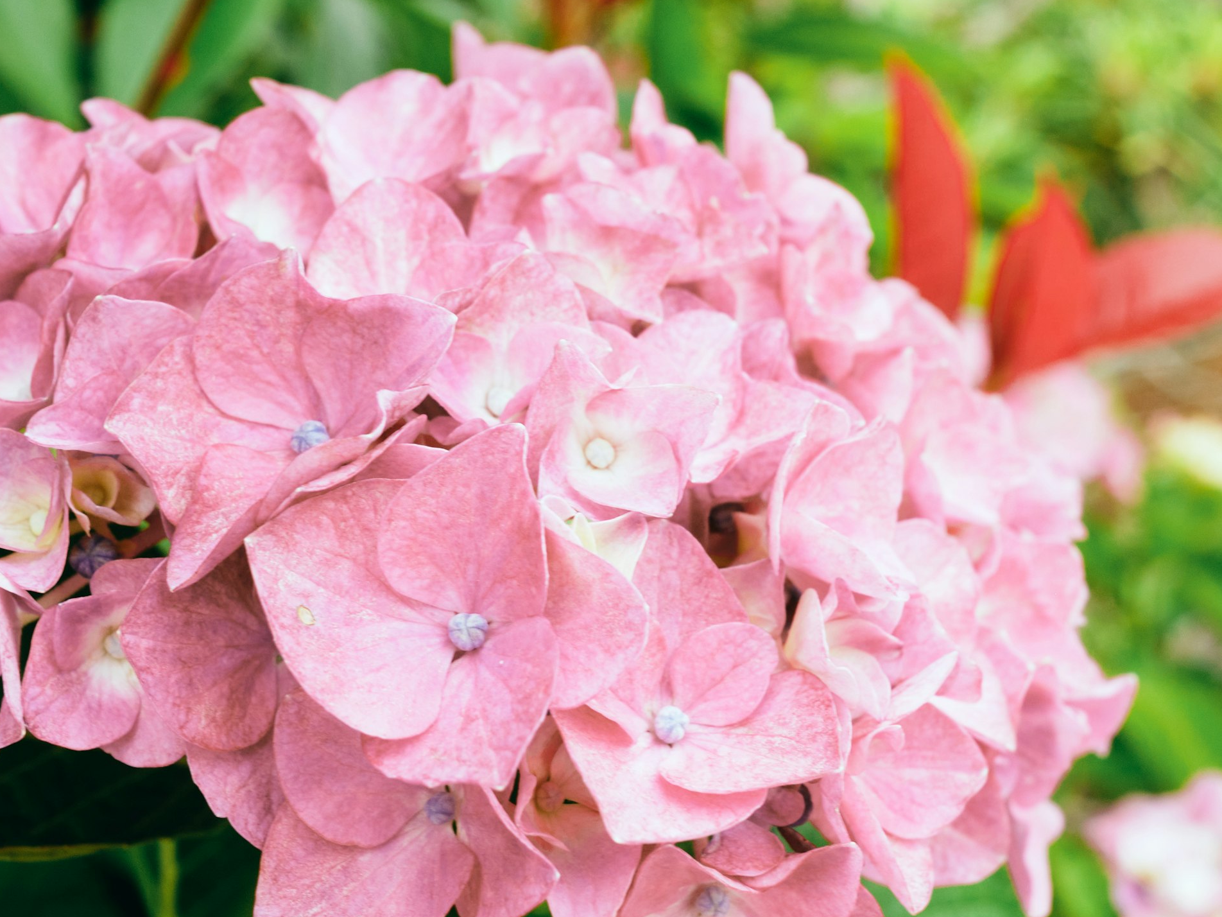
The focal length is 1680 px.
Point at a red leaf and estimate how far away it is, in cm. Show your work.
Location: (931, 192)
Endpoints: (906, 59), (948, 318)
Span in pixels = sqrt((948 - 906)^2 + (318 - 59)^2) = 262 px
True span: about 4.6 cm
Depth = focal length * true span / span in pixels = 1680 * 4.6 / 262 = 29.5 cm
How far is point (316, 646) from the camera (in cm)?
15.5
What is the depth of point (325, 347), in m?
0.166
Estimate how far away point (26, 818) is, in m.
0.183
